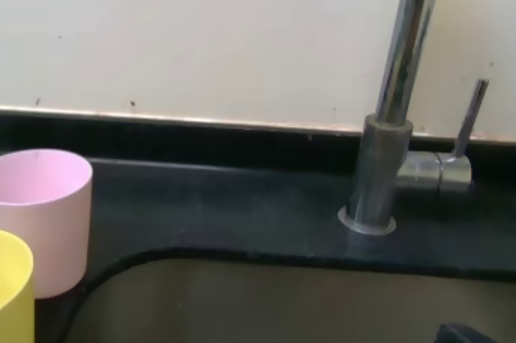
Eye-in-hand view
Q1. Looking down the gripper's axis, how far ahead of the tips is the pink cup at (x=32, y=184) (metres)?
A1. 0.220 metres along the approach axis.

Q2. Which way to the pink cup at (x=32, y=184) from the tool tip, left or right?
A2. I'm going with left.

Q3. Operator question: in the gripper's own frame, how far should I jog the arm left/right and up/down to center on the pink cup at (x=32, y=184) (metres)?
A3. Go 0.115 metres to the left and 0.100 metres down.

